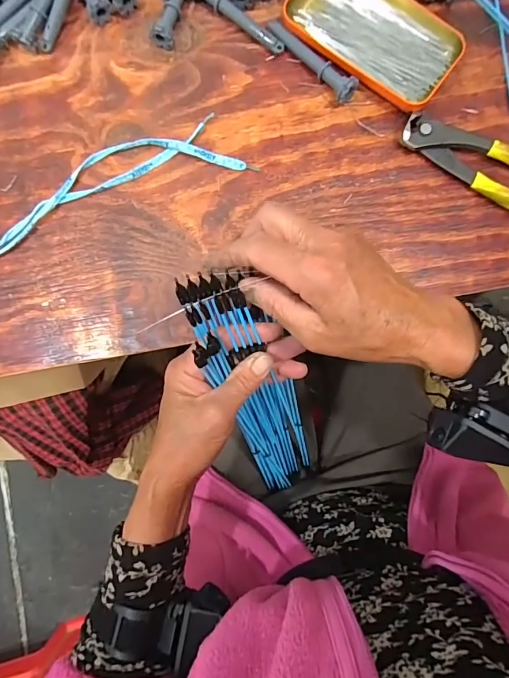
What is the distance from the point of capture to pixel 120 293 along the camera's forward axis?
353 millimetres

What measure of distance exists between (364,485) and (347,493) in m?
0.033

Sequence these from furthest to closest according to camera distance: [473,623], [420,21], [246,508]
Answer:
[246,508], [420,21], [473,623]

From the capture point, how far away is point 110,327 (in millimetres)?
354

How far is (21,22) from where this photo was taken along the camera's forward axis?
1.156ft

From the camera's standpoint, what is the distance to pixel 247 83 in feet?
1.171

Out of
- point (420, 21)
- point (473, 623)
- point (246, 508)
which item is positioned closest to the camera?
point (473, 623)

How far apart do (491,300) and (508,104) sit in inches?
32.02

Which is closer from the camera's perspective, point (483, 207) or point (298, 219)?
point (298, 219)

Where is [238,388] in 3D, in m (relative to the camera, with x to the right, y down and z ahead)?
(-0.012, 0.037, 0.320)

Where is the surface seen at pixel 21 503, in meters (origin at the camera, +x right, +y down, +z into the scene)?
(-0.609, 0.431, 1.142)

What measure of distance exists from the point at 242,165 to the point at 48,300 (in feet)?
0.651

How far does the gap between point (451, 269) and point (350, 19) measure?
0.235m

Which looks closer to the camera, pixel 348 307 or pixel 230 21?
pixel 348 307

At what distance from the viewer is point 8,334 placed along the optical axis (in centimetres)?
35.4

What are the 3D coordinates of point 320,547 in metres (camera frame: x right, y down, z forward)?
(0.061, 0.193, 0.397)

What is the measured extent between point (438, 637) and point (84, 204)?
0.395 m

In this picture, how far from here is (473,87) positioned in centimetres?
35.2

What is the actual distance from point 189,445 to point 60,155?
269 mm

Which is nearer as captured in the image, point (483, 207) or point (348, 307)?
point (348, 307)

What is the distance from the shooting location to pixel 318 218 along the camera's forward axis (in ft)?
1.151

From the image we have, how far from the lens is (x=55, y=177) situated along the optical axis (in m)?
0.360

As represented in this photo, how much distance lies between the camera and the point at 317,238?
25.8 cm
